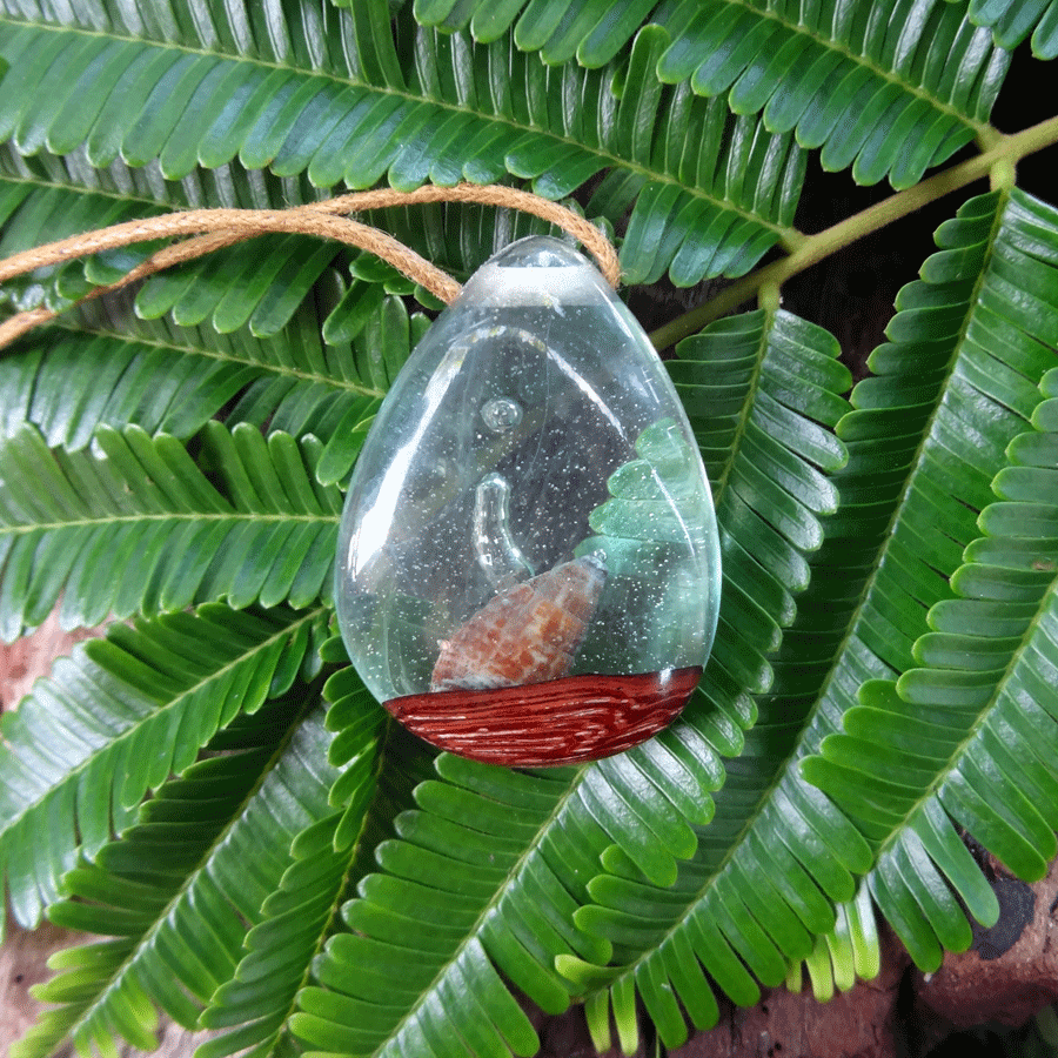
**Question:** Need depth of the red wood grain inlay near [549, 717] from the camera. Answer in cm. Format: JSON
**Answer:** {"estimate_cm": 11.3}

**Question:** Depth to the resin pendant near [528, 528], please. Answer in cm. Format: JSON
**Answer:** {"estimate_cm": 11.1}

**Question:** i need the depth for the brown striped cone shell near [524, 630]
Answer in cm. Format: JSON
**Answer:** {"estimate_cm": 11.1}

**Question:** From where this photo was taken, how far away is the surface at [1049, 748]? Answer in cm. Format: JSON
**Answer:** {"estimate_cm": 11.6}

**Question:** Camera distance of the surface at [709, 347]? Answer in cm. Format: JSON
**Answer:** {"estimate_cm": 12.9}

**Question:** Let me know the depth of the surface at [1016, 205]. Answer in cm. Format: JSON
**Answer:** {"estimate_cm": 12.3}

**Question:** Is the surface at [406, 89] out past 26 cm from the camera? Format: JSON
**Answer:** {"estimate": false}

